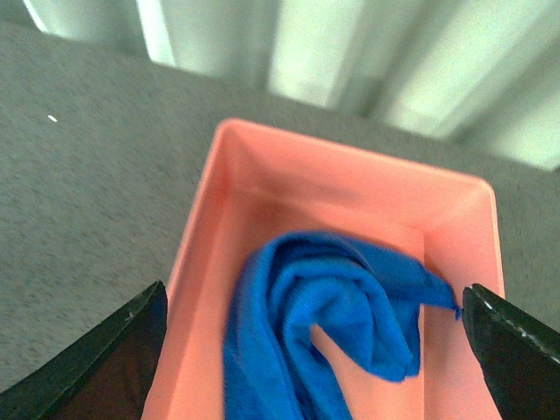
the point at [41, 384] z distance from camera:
0.06 metres
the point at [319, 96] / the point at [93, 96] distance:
0.27 metres
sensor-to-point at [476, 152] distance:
0.47 metres
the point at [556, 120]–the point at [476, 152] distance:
0.09 metres
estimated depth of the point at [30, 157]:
0.37 metres
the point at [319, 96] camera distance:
0.46 metres
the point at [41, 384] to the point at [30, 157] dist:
0.39 metres
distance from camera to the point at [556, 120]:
0.41 metres
